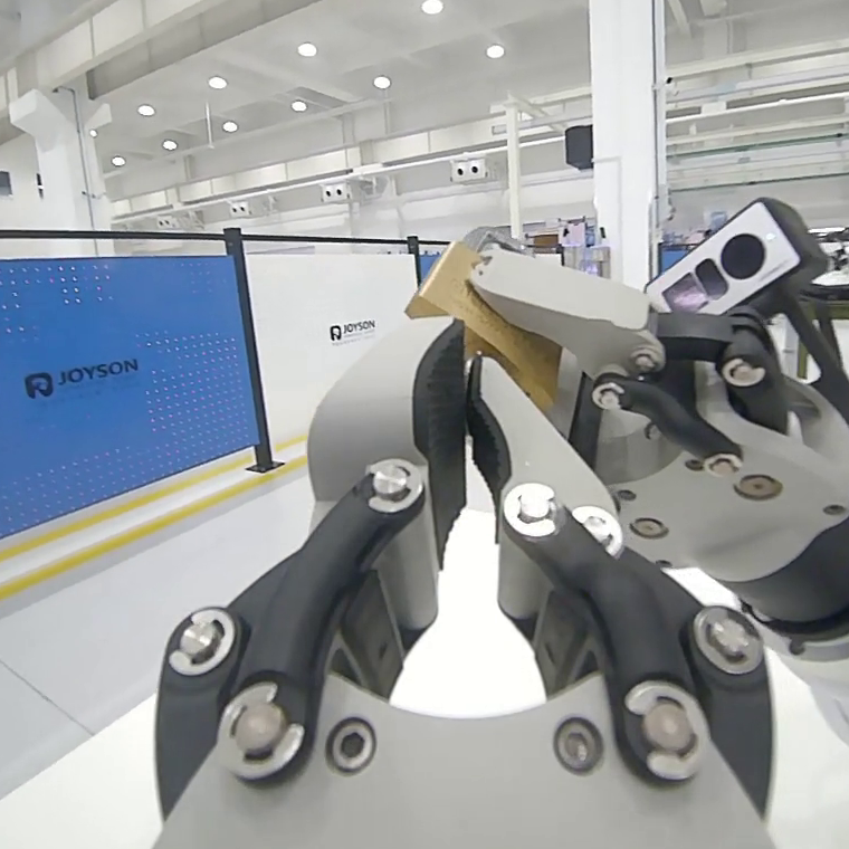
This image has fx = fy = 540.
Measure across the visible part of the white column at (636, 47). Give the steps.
Physical span ≈ 80.2 cm
Edge pixels: (591, 51), (664, 45)
Span in the image = √((664 - 591)² + (51 - 45)²) = 73 px
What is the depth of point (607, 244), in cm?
631.1
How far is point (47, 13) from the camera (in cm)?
708.7
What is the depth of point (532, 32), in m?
7.313
